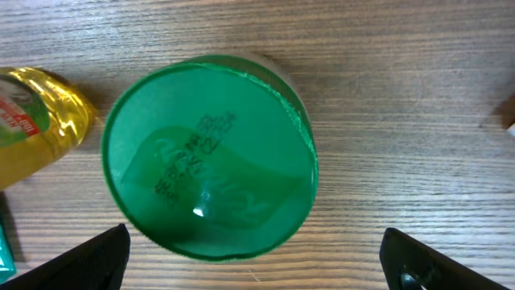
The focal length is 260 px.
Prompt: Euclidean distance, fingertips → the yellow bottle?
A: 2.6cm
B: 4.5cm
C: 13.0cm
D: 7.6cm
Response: C

